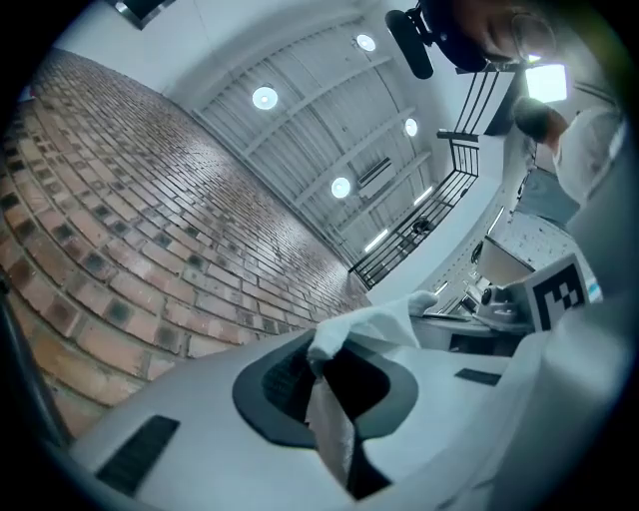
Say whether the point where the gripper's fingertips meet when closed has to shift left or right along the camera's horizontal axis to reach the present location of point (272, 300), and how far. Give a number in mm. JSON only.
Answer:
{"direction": "left", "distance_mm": 184}

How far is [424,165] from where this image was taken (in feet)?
15.826

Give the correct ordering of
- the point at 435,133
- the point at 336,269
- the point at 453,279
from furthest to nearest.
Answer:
the point at 453,279 → the point at 435,133 → the point at 336,269

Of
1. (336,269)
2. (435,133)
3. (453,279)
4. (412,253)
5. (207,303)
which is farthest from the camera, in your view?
(453,279)

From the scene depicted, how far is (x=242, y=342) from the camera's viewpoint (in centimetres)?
31.3

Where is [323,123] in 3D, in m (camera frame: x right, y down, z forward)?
(0.155, -3.389, 3.257)

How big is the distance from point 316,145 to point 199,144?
10.496 ft

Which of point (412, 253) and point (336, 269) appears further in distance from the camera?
point (412, 253)

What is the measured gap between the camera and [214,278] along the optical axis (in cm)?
38.5

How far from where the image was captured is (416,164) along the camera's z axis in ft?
15.008

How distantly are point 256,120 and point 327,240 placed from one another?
3.983 m

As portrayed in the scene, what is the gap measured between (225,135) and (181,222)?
12.249ft

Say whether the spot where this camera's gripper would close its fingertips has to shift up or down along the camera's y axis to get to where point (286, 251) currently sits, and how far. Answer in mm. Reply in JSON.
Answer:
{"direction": "up", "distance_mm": 56}

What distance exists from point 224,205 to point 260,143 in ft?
10.900

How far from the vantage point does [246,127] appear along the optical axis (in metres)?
2.708

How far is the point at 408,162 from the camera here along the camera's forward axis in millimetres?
4668

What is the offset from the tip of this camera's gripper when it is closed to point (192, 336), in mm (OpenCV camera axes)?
(-260, 119, 114)

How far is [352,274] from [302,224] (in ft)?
6.282

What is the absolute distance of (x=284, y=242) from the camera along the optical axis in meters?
1.222

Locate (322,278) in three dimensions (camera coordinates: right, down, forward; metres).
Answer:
(0.045, 0.256, 1.373)

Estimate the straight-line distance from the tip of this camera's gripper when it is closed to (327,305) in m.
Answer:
0.911

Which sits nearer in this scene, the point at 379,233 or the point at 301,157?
the point at 301,157

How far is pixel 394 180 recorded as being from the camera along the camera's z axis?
15.977ft

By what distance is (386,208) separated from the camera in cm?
544.3

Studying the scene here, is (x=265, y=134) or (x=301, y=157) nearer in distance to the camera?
(x=265, y=134)

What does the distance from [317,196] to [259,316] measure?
4.388m

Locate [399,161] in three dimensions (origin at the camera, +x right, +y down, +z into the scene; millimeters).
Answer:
(2942, -3255, 4547)
